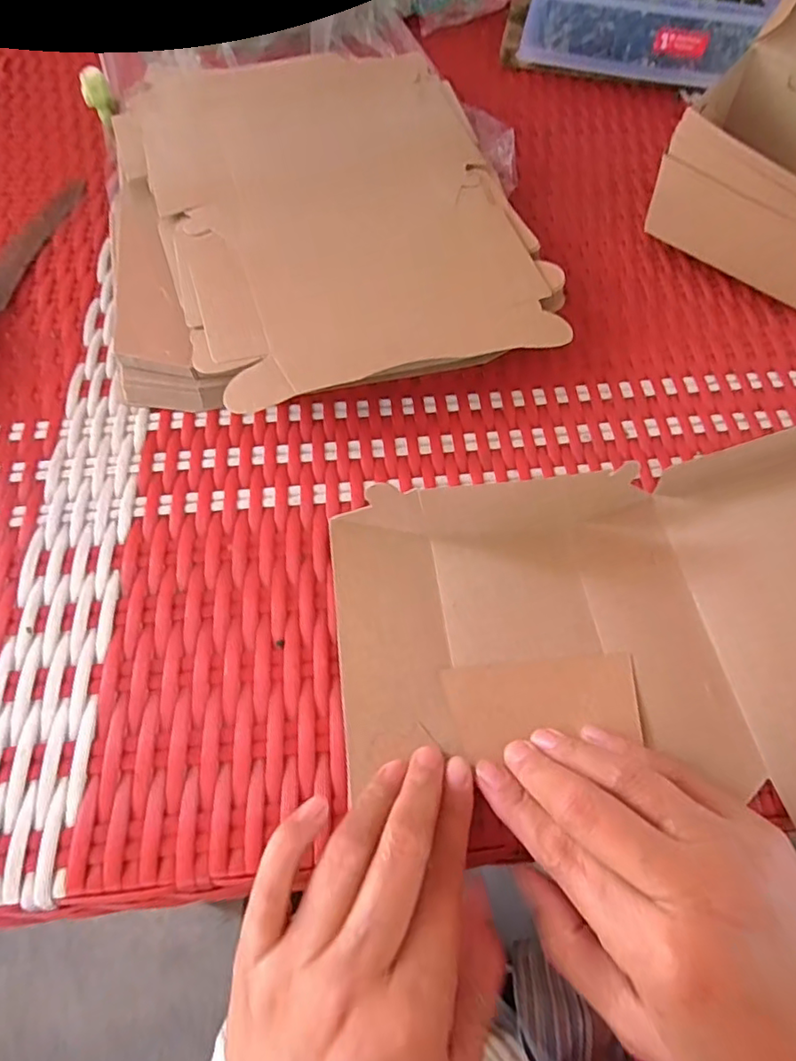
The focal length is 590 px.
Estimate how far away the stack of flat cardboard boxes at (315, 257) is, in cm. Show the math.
Endpoints: (111, 268), (563, 271)
Real size: about 29.9 cm
Size in pixels = sqrt((563 - 111)^2 + (271 - 268)^2) = 452 px
Depth = focal length * real size / size in pixels = 590 * 29.9 / 452 = 39.0 cm
